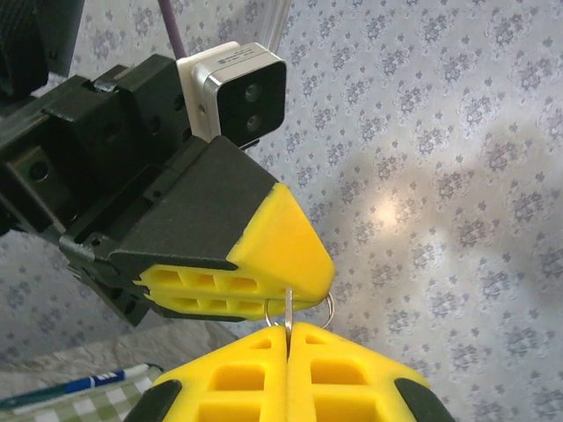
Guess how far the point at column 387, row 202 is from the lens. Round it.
26 in

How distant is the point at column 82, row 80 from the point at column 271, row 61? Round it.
3 in

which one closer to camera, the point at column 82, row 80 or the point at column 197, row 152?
The point at column 82, row 80

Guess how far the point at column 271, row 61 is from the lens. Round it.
6 in

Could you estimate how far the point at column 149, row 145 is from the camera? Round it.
5 in

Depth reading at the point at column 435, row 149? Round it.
24 in

